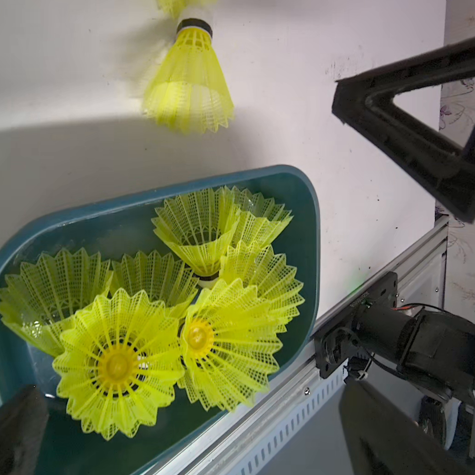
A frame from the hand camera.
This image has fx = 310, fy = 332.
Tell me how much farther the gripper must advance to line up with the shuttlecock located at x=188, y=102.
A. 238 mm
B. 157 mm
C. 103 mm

B

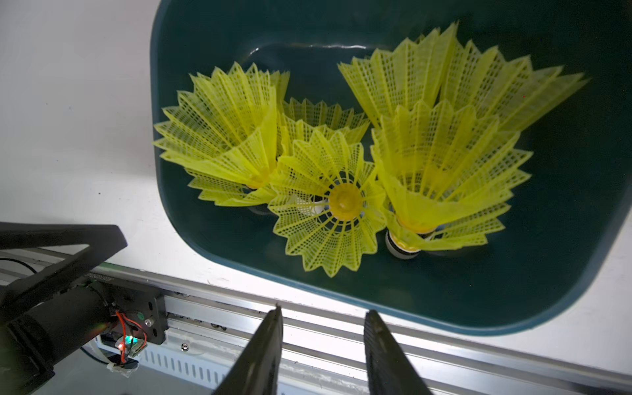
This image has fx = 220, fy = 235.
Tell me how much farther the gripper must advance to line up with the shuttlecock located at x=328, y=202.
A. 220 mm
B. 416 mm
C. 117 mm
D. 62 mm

D

